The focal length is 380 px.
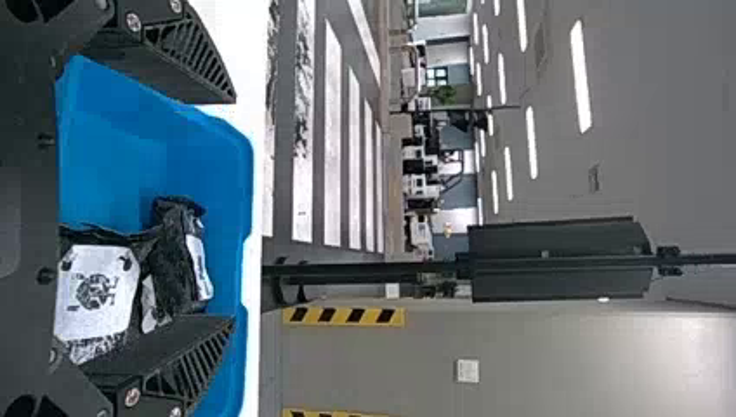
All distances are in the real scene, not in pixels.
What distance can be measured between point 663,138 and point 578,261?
207.0 centimetres

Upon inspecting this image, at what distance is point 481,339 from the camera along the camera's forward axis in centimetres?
221.9

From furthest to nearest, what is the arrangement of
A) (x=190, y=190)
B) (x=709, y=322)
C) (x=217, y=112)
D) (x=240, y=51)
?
(x=709, y=322) > (x=240, y=51) > (x=217, y=112) > (x=190, y=190)

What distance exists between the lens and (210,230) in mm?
438

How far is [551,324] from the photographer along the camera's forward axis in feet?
7.086

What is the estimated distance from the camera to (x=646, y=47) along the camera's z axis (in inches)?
119.06

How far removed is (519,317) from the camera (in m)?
2.199

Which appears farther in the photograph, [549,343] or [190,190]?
[549,343]

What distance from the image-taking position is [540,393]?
2117mm

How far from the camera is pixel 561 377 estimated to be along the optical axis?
83.05 inches

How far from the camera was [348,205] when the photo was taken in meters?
4.247

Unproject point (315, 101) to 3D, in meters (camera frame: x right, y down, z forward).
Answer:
(-0.512, -0.917, 3.286)

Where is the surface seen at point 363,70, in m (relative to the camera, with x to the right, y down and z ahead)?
(-0.146, -1.952, 5.388)

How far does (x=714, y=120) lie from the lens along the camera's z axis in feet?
7.639

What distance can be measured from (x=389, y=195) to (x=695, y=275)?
536.8cm

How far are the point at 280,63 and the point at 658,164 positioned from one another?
2.960 meters

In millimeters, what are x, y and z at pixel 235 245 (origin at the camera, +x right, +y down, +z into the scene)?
(-161, 45, 438)

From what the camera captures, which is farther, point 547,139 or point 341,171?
point 547,139

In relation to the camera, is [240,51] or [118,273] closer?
[118,273]

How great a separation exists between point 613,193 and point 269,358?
344.7 cm

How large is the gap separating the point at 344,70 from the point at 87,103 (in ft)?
13.978

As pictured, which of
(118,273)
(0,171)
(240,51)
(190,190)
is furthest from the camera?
(240,51)

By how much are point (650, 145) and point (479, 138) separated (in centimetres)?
621.3
